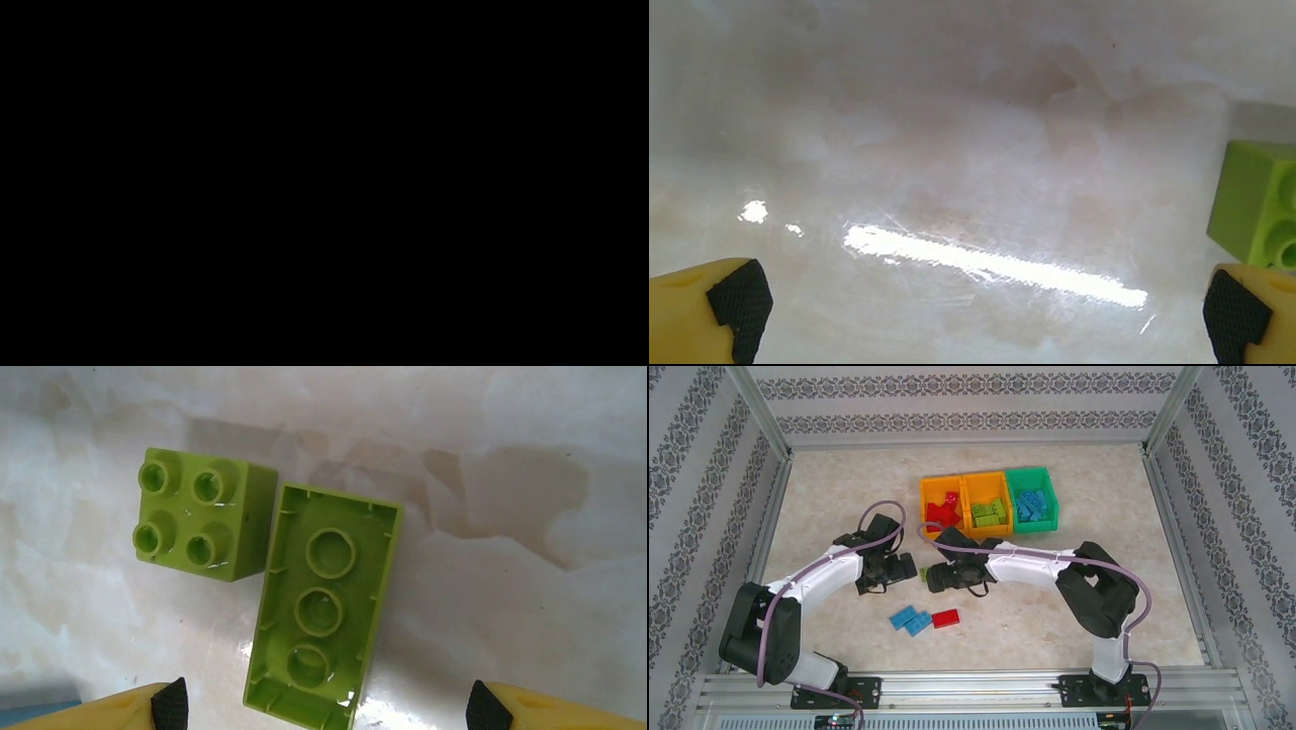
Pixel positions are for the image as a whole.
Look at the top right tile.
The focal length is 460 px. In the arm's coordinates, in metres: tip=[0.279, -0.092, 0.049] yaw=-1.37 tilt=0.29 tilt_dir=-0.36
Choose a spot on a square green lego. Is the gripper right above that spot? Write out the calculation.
Square green lego: pixel (1292, 212)
Spot straight below the gripper: (963, 210)
Error right in the image ≈ 0.084 m
Error up in the image ≈ 0.004 m
Image right, in the arm's axes = (cos(yaw), sin(yaw)) = (cos(-1.37), sin(-1.37)) = (0.199, -0.980)
Image up, in the arm's axes = (-sin(yaw), cos(yaw)) = (0.980, 0.199)
Move = error right * image right + error up * image up = 0.084 * (0.199, -0.980) + 0.004 * (0.980, 0.199) = (0.021, -0.082) m
Target = tip + move = (0.279, -0.092) + (0.021, -0.082) = (0.300, -0.174) m
Length of the move = sqrt(0.021^2 + (-0.082)^2) = 0.085 m
Lined up (within 0.02 m)? 0.085 >= 0.02, so no
